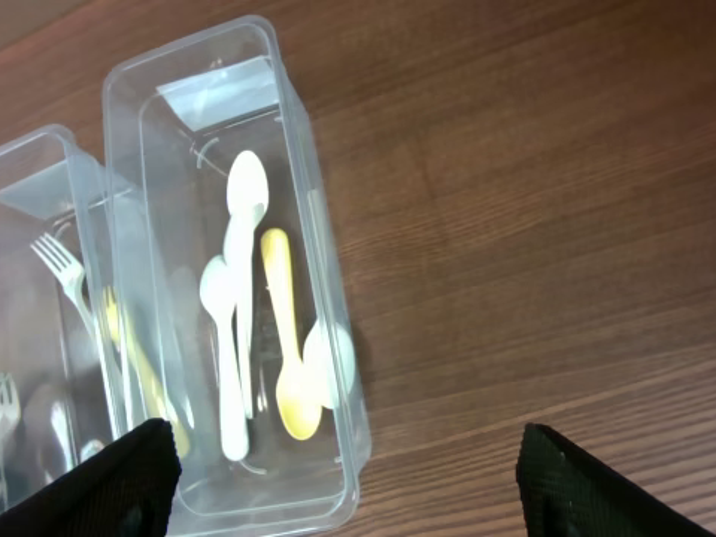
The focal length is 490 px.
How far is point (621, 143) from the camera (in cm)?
34.4
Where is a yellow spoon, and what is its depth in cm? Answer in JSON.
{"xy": [299, 407], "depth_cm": 34.8}
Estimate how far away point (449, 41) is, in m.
0.39
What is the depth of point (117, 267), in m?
0.32
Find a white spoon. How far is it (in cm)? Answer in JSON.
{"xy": [217, 290], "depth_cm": 38.9}
